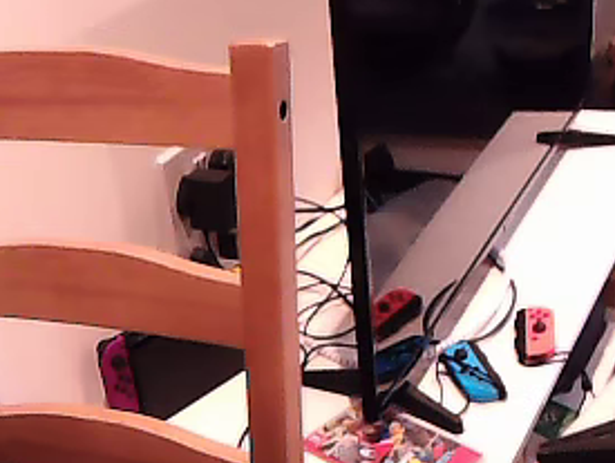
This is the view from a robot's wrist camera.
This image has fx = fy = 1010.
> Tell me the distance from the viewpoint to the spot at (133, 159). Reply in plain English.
Estimated at 44.6 in.
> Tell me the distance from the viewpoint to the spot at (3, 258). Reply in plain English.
Estimated at 28.7 in.
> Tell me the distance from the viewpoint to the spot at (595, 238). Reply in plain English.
Estimated at 57.0 in.
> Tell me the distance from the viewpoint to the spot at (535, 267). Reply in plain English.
Estimated at 54.0 in.
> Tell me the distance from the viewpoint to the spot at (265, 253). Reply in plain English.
Estimated at 24.7 in.
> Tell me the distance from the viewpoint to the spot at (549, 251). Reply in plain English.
Estimated at 55.8 in.
